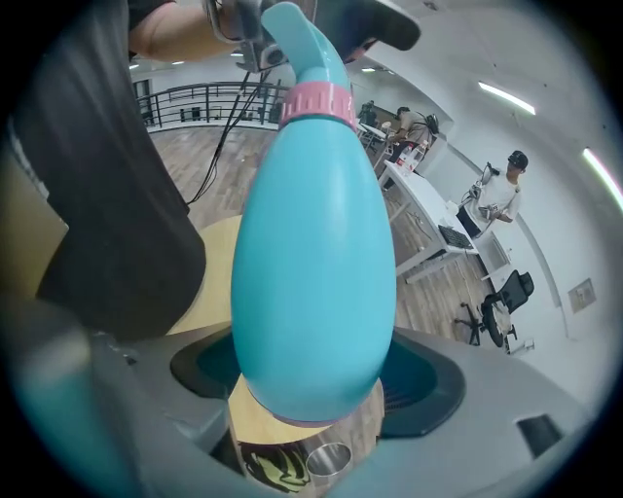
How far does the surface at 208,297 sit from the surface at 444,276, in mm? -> 2842 mm
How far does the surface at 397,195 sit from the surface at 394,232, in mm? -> 1351 mm
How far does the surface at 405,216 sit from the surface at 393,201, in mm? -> 394 mm
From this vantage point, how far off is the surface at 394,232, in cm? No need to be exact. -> 201 cm
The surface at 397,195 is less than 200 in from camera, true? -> yes
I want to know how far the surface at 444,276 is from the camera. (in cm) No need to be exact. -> 181 cm
